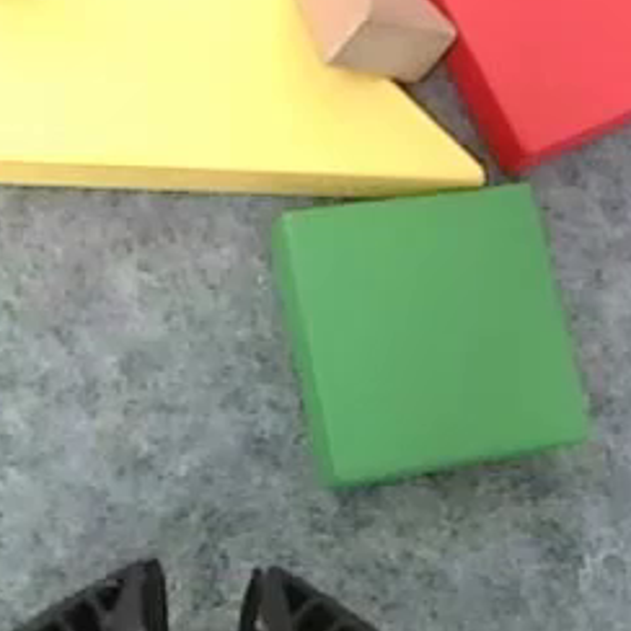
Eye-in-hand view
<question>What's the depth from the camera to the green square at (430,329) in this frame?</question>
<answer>15.7cm</answer>
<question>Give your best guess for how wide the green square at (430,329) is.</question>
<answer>3.7cm</answer>
